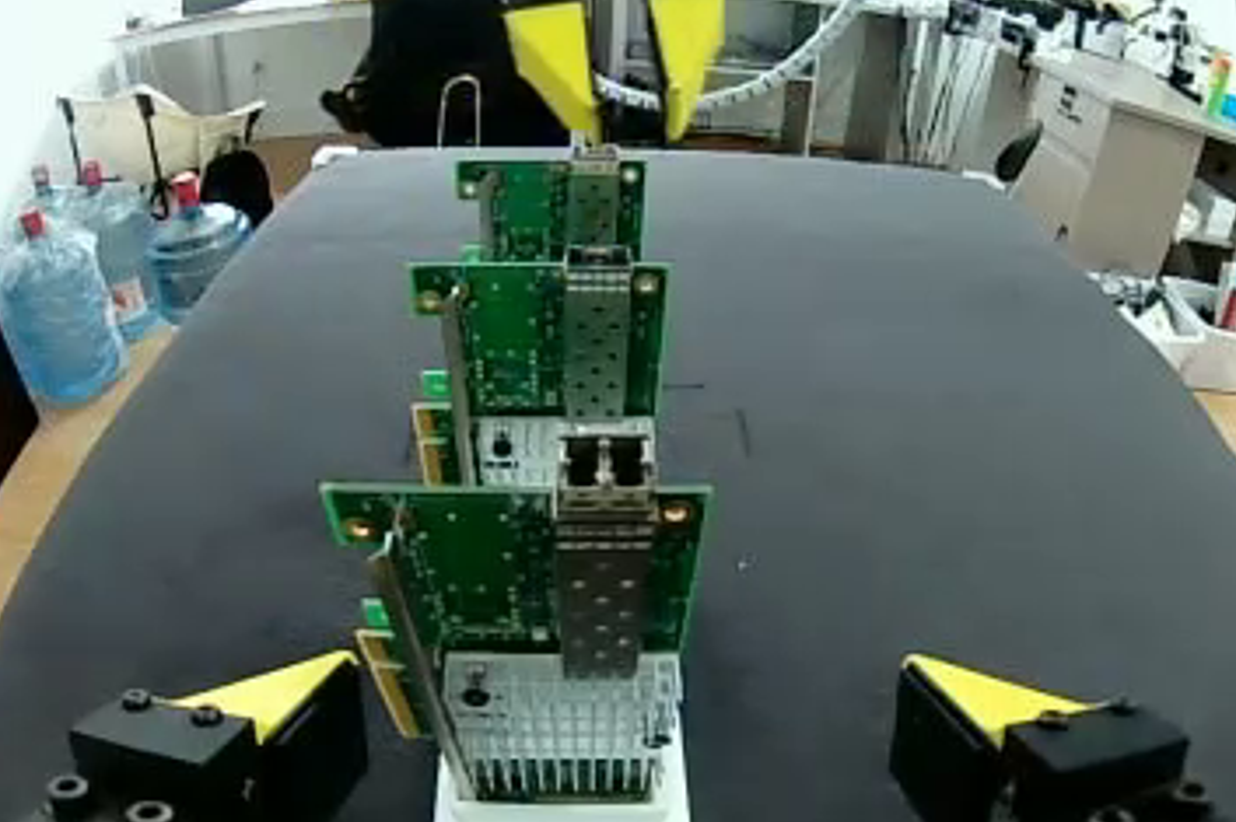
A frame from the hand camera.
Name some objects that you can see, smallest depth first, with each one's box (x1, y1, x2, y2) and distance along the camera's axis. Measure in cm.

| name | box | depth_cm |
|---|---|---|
| green circuit board | [322, 483, 711, 654] | 12.8 |
| green circuit board | [410, 262, 669, 420] | 18.9 |
| green circuit board | [455, 150, 648, 262] | 24.5 |
| blue water bottle | [147, 175, 249, 325] | 137.2 |
| blue water bottle | [74, 161, 158, 339] | 150.7 |
| white storage bin | [1127, 287, 1204, 371] | 162.6 |

